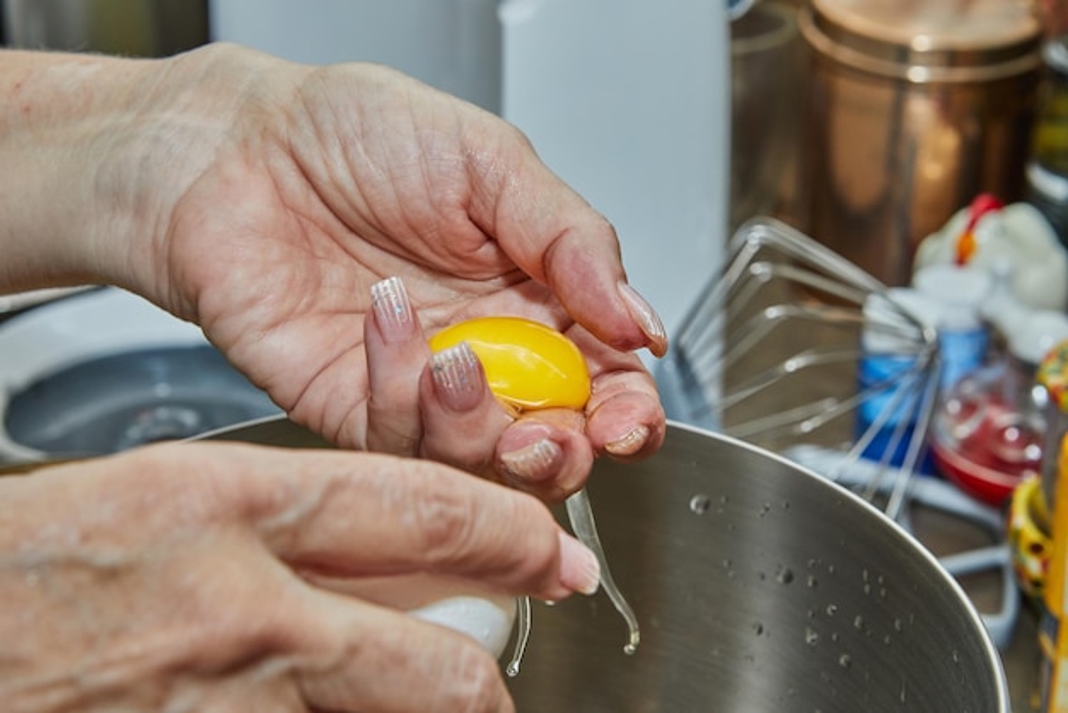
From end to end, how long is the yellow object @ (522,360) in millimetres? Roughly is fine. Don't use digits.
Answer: thirty-four millimetres
